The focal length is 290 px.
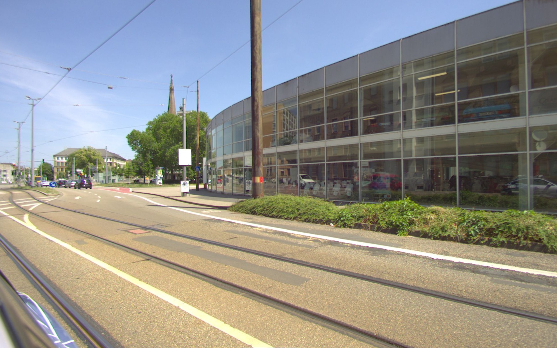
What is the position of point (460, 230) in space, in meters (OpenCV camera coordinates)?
(4.34, 1.31, 6.73)

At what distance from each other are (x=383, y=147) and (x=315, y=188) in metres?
4.52

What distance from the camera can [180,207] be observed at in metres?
16.2

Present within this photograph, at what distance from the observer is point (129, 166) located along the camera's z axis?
67.4 meters

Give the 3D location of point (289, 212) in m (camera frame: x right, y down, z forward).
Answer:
(0.55, 1.36, 10.40)

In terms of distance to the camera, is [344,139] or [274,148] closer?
[344,139]

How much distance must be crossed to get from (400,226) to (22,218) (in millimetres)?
13896

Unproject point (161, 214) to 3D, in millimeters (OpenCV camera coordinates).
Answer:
(-4952, 1770, 12694)

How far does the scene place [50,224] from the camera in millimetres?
9892

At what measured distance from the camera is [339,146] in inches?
576

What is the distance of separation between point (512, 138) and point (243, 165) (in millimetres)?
15627

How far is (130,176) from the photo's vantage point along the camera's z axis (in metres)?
67.5

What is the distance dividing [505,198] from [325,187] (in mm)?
7473

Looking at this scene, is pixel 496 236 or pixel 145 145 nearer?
pixel 496 236

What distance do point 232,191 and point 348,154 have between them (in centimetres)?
1098

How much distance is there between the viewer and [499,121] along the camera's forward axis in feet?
32.9

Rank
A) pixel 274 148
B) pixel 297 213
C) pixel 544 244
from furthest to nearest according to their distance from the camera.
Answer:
pixel 274 148, pixel 297 213, pixel 544 244

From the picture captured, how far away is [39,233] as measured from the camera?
8.07 meters

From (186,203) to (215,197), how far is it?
528 cm

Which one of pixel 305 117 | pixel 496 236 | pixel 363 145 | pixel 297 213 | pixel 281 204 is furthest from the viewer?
pixel 305 117

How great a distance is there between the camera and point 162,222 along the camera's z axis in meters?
9.86

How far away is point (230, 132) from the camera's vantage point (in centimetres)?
2556

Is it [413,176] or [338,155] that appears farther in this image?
[413,176]
